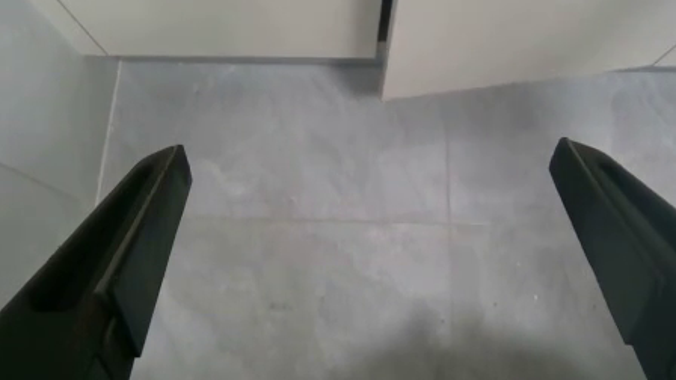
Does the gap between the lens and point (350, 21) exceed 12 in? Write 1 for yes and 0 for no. 1
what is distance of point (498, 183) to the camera 78.3 cm.
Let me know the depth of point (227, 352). 72.0 cm.
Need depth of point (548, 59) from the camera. 72.1 cm.
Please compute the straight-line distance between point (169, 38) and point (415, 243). 46.8 cm.
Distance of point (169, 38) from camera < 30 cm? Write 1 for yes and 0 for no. 0
